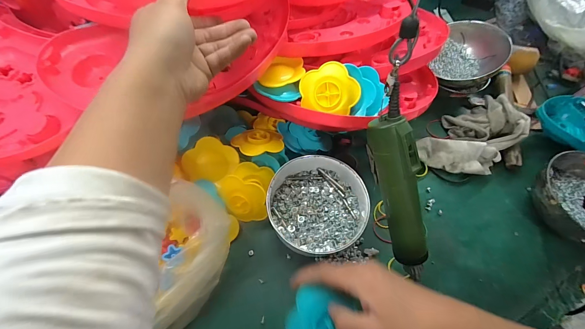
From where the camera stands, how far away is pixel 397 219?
32.5 cm

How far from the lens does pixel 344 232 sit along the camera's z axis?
395 mm

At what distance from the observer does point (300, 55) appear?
1.309ft

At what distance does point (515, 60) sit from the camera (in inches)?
21.16

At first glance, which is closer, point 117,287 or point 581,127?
point 117,287

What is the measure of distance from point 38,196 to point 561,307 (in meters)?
0.573

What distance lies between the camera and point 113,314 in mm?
131

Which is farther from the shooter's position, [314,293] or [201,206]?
[201,206]

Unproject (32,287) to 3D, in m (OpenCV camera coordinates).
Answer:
(-0.111, 0.053, 0.116)

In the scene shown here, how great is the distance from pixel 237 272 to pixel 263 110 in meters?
0.266

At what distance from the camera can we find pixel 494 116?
1.551 feet

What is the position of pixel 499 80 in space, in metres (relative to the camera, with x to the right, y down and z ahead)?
(0.397, -0.161, 0.522)

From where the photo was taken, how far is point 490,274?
39.1 centimetres

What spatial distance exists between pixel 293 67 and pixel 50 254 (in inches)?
13.61

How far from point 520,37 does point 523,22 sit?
54 millimetres

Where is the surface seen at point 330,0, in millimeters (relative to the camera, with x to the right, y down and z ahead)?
(62, -264, 438)

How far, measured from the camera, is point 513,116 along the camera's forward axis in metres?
0.456

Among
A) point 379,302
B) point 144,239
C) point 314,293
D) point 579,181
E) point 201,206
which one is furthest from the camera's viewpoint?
point 579,181

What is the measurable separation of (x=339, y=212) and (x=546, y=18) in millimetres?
590

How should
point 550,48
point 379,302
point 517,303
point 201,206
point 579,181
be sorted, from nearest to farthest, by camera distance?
point 379,302
point 201,206
point 517,303
point 579,181
point 550,48

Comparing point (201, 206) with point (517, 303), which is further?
point (517, 303)

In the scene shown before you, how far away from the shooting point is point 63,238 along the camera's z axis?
0.129m
